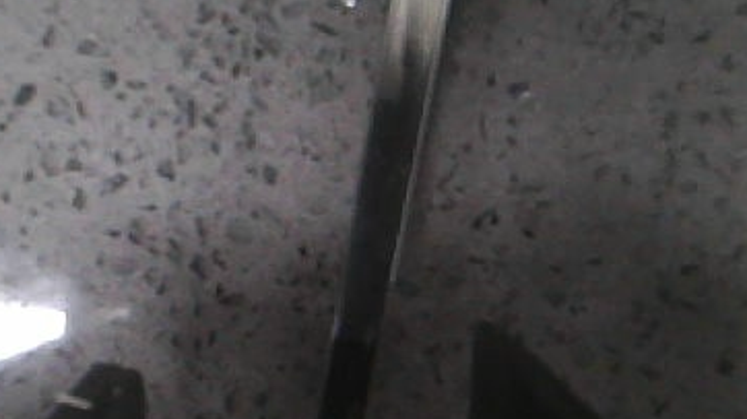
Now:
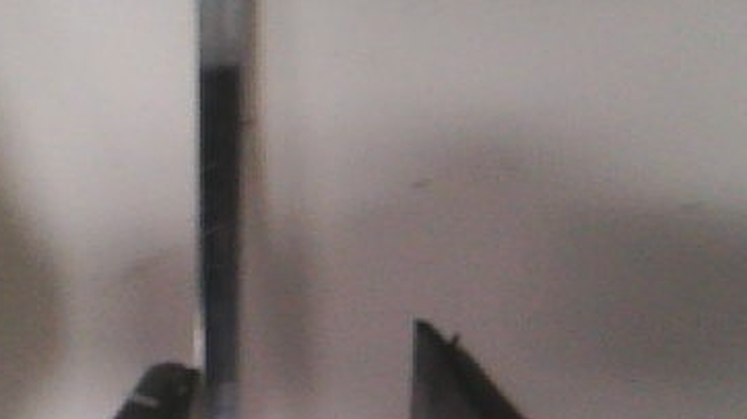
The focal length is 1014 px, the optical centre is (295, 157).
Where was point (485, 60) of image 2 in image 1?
out of view
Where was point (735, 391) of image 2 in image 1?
out of view
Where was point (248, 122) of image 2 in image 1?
out of view
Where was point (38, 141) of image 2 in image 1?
out of view
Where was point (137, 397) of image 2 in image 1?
on the gripper
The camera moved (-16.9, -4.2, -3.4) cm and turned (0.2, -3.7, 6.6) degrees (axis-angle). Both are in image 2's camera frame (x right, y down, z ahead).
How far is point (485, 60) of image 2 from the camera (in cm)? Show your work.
Same point in image 1: out of view, so can't triangulate
Estimated depth ≈ 17.0 cm
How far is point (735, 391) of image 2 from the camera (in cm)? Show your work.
Same point in image 1: out of view, so can't triangulate
Estimated depth ≈ 17.2 cm
